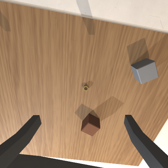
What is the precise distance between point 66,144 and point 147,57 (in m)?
0.27

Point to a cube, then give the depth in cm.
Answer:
[90,125], 18.2 cm

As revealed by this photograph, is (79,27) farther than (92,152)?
No

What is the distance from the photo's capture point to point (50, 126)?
0.759 feet

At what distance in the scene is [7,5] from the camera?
0.14 m

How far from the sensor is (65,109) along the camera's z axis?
208 millimetres

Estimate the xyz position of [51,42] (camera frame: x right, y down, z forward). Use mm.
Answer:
(-49, -65, 157)

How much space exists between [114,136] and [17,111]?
0.22m

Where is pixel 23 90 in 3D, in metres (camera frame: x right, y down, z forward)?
(-0.113, 0.012, 0.198)

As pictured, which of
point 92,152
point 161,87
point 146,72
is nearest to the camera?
point 146,72

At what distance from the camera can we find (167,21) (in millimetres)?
128

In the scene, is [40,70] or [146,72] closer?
[146,72]

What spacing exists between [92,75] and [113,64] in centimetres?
3.9

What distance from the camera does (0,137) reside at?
0.26 m

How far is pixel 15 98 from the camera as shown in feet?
0.68

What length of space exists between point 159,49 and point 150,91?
0.248ft

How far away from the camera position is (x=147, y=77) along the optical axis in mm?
136

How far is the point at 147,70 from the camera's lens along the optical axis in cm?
13.1

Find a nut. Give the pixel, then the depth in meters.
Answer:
(85, 89), 0.181 meters
